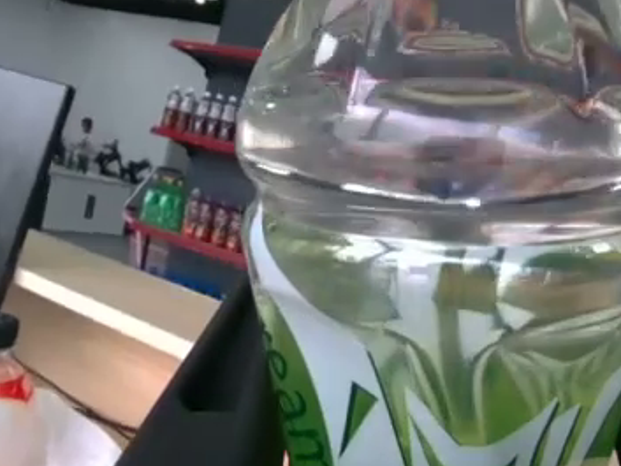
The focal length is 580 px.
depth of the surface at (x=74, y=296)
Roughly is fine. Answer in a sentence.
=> The camera is 0.59 metres from the surface at (x=74, y=296).
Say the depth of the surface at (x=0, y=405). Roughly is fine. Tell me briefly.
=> 0.39 metres or so.
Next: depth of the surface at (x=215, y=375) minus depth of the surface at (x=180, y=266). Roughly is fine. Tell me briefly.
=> Approximately -2.06 metres.
